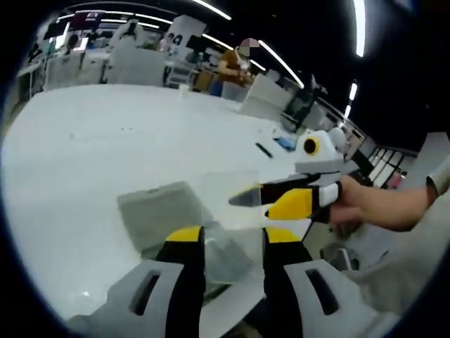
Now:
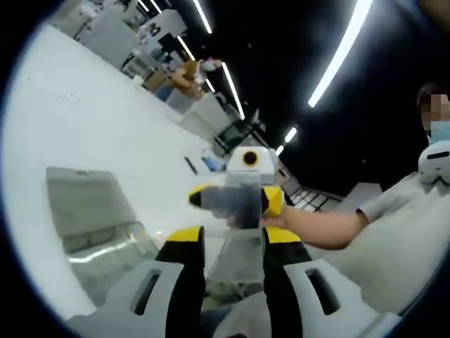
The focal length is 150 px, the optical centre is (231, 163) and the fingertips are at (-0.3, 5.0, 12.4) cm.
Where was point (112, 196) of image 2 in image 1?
[187, 202]
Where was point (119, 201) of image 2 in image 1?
[195, 206]
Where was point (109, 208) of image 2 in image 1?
[186, 214]
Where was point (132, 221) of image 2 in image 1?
[210, 222]
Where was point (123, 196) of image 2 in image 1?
[198, 200]
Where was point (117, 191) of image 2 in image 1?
[191, 197]
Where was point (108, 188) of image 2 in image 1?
[183, 196]
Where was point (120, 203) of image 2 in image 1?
[196, 207]
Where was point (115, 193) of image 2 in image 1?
[190, 199]
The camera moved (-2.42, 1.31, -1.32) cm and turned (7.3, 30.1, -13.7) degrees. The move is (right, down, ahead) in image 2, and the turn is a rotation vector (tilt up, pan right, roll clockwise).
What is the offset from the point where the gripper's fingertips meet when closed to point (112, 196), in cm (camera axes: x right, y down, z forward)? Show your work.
Match in image 1: (187, 202)
Lens distortion: too large to triangulate
Depth: about 21.9 cm
Right of the camera: about -23.4 cm
Down from the camera: about 6.3 cm
Offset = (right, down, depth) - fingertips = (-23.4, 6.3, 21.9) - (-0.3, 5.0, 12.4) = (-23.1, 1.3, 9.5) cm
Between the fingers? no
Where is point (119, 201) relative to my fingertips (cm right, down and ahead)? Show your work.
Match in image 1: (195, 206)
Lens distortion: too large to triangulate
Depth: about 22.3 cm
Right of the camera: about -21.6 cm
Down from the camera: about 7.3 cm
Offset = (right, down, depth) - fingertips = (-21.6, 7.3, 22.3) - (-0.3, 5.0, 12.4) = (-21.3, 2.3, 9.9) cm
Between the fingers? no
